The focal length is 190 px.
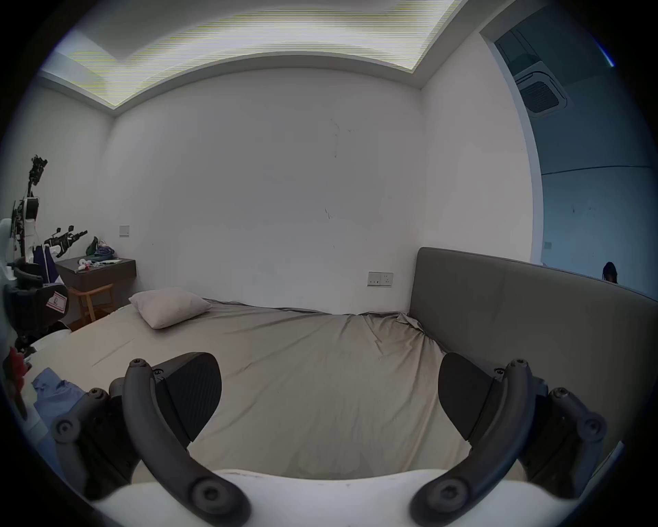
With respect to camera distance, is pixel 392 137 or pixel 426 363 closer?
pixel 426 363

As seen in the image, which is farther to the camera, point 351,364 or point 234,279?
point 234,279

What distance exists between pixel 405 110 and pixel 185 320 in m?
2.028

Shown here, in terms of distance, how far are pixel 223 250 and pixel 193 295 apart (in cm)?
36.0

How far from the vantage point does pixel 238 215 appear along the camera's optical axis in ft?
3.799

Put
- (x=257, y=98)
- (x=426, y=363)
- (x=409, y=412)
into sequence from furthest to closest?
(x=257, y=98) → (x=426, y=363) → (x=409, y=412)

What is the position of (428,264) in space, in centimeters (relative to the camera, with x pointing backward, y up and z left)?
(-109.4, -0.4, -61.1)

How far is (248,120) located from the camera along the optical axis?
3.447 feet

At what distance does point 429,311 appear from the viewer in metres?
1.035

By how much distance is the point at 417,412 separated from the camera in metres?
0.458

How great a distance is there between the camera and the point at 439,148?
1.021m

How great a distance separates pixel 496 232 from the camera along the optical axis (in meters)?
0.651

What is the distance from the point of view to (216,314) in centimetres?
103.3

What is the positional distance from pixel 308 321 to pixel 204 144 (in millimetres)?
1436

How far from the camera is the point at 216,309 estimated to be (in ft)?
3.601

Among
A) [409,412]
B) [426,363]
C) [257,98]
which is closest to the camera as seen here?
[409,412]

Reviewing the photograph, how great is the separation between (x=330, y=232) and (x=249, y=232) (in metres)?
0.524

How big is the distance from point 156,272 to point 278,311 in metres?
1.071

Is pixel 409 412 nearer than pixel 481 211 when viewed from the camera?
Yes

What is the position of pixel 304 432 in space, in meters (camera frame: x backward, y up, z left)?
(-0.396, -0.452, 0.067)

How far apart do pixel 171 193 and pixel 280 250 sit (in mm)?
981

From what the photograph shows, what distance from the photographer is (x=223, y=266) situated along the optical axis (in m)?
1.199

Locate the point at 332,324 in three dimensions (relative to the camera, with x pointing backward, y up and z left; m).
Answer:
(-1.119, -0.354, -0.020)
